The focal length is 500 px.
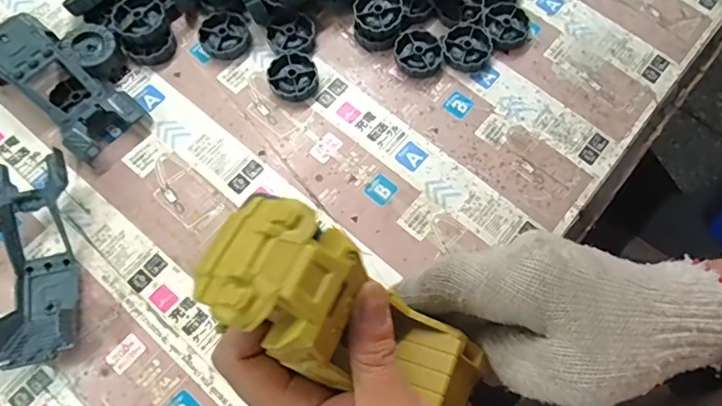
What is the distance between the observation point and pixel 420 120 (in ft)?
1.317

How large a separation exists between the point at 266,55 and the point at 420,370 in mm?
291

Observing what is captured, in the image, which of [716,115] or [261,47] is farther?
[716,115]

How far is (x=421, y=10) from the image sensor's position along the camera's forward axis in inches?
16.55

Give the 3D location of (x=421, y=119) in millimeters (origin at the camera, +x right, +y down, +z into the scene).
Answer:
(50, -67, 402)

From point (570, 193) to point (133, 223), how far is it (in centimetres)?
32.7

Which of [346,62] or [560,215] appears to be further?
[346,62]

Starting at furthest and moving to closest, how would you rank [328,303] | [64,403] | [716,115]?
[716,115] > [64,403] > [328,303]

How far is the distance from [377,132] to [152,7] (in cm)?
20.6

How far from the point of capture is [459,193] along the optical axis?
0.378m

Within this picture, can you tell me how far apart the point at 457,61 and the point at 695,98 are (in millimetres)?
991

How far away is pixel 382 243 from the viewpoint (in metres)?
0.371

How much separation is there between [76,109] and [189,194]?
0.339ft

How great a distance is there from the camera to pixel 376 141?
0.399 metres

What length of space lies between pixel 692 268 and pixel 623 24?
0.256 m

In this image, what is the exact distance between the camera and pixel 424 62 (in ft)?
1.335

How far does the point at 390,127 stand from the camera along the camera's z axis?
402 millimetres

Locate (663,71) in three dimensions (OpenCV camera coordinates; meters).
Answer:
(0.252, -0.110, 0.396)

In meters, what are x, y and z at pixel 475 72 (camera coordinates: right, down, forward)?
(0.096, -0.108, 0.410)

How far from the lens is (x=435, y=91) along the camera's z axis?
1.346 ft

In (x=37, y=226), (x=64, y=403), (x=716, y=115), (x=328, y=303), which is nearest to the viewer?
(x=328, y=303)

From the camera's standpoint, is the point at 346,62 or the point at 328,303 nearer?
the point at 328,303

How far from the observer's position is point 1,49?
0.392m
